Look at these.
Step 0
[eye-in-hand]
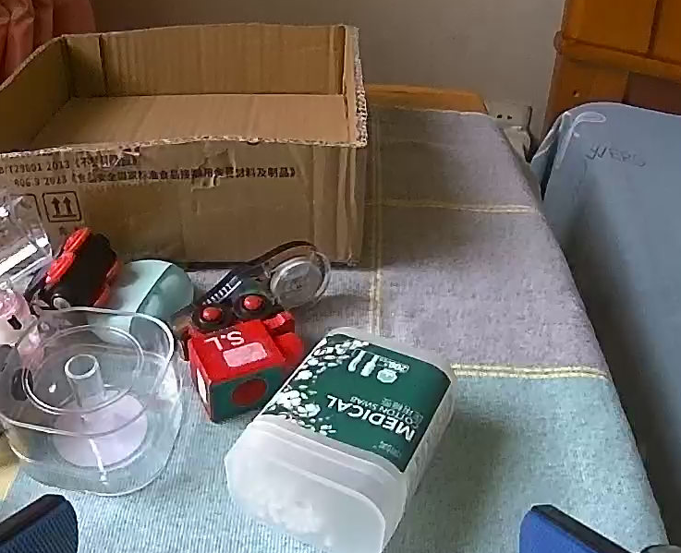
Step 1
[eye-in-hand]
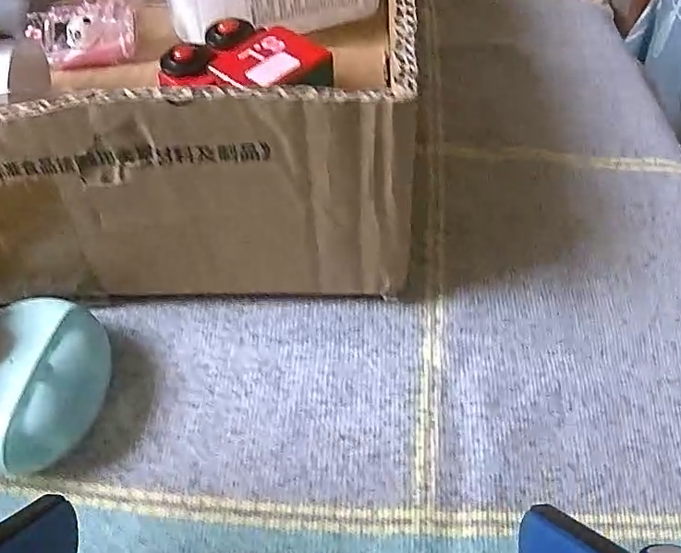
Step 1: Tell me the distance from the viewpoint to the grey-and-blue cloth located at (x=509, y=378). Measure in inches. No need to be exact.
about 8 inches
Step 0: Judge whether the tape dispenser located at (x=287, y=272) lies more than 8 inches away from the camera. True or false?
true
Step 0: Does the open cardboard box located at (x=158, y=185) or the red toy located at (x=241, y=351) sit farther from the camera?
the open cardboard box
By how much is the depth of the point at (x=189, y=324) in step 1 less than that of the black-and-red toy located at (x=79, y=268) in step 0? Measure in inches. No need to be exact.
4 inches
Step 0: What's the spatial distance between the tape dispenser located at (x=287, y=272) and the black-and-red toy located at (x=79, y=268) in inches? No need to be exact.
about 4 inches
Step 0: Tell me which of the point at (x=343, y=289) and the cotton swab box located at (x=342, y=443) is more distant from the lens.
the point at (x=343, y=289)
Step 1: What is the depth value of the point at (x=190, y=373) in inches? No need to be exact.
about 8 inches
